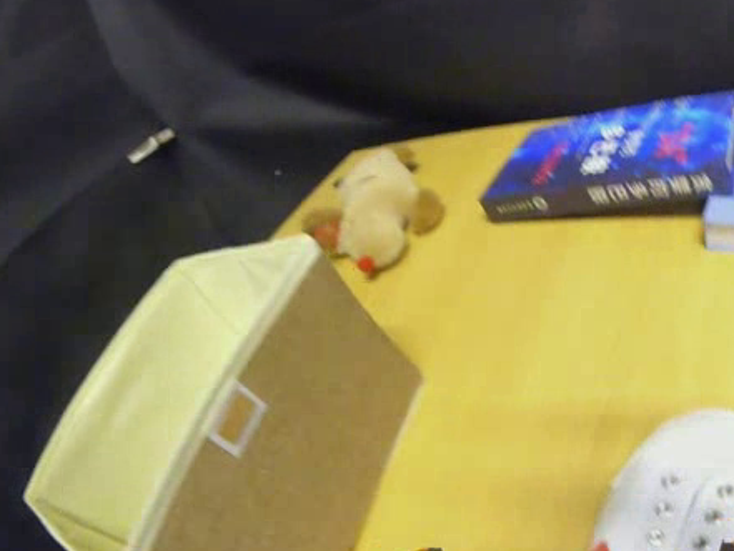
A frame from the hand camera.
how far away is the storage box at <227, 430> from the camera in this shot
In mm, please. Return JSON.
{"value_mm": 303}
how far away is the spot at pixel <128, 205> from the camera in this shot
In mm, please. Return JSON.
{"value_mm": 1161}
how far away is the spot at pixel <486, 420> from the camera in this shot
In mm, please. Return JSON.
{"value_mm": 395}
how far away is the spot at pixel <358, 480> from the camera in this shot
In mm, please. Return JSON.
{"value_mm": 387}
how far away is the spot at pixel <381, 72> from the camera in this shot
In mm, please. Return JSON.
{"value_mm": 916}
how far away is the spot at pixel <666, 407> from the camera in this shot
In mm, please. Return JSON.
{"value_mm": 312}
